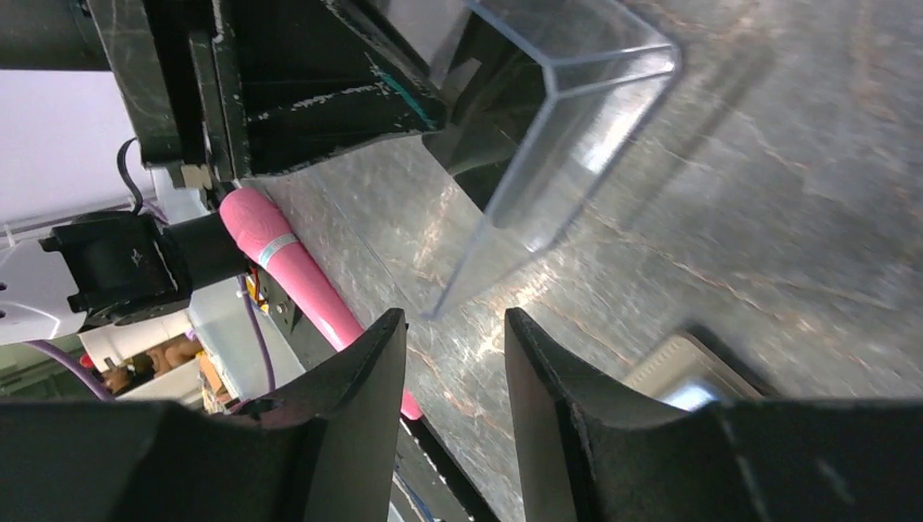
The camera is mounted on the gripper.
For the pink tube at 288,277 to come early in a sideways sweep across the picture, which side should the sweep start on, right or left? left
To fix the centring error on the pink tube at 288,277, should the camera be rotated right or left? left
